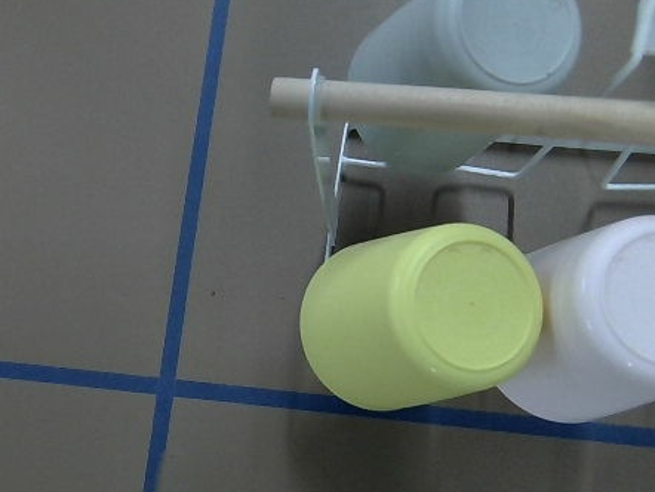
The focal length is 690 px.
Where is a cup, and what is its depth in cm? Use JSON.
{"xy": [423, 316], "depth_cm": 22.6}
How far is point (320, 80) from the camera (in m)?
0.232
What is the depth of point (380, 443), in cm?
37.5
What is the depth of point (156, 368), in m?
0.400
